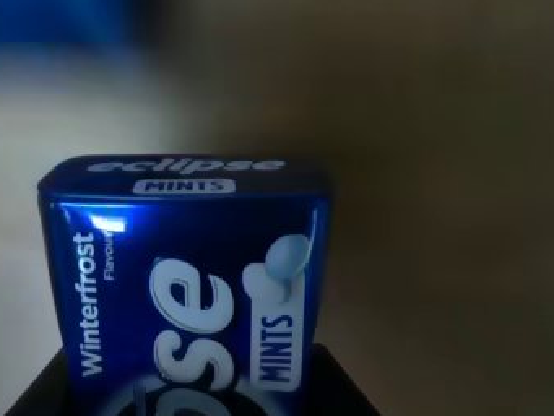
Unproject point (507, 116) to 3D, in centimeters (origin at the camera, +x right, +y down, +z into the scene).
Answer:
(7.0, -2.8, 17.2)

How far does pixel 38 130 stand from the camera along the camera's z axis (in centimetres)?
15.3

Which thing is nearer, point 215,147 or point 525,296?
point 215,147

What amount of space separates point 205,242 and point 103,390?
0.96 inches

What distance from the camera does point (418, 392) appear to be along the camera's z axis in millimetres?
183

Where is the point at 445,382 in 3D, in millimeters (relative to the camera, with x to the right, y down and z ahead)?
(54, 57, 184)

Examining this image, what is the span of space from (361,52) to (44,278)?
0.12 metres

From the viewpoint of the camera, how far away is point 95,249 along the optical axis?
62 mm

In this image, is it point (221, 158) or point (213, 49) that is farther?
point (213, 49)

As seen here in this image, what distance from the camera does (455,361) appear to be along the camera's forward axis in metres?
0.18

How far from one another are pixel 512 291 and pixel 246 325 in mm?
140

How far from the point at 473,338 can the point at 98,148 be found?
0.13m

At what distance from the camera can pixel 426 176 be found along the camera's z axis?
0.563 ft

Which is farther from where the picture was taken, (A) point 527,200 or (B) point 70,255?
(A) point 527,200

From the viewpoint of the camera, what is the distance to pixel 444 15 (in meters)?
0.16

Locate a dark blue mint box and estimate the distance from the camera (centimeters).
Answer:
(189, 312), 6.5 centimeters

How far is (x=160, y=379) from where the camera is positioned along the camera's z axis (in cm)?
6.8

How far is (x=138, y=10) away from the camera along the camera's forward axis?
152 mm
